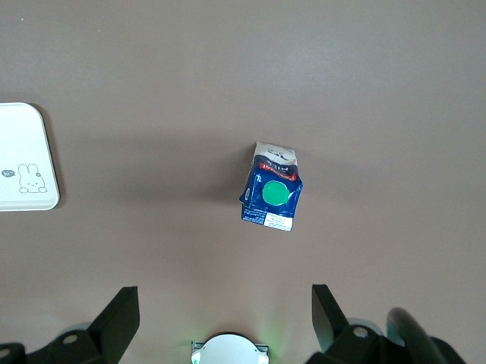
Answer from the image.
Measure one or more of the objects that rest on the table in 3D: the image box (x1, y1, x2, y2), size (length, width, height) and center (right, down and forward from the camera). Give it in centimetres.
blue milk carton: [239, 142, 303, 231], [8.8, 7.5, 20.8], [4.3, -1.0, 48.5] cm

